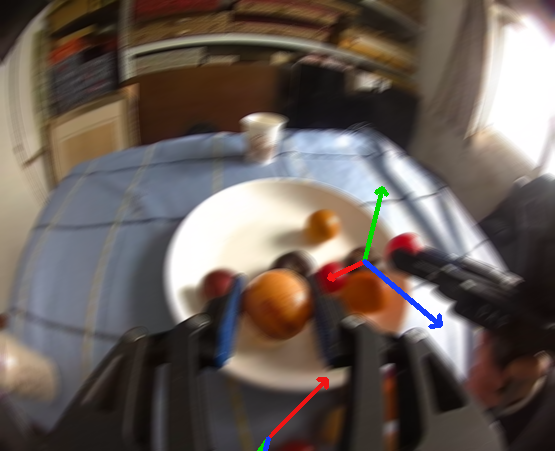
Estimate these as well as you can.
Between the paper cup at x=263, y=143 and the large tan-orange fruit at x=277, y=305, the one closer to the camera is the large tan-orange fruit.
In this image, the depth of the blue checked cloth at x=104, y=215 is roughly 26 cm.
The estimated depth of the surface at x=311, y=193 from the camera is 30 cm.
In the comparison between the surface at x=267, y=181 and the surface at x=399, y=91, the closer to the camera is the surface at x=267, y=181.
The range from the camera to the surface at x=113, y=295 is 18 cm.
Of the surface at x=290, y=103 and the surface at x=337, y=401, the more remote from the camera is the surface at x=290, y=103.
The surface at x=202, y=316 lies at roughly 8 cm from the camera.
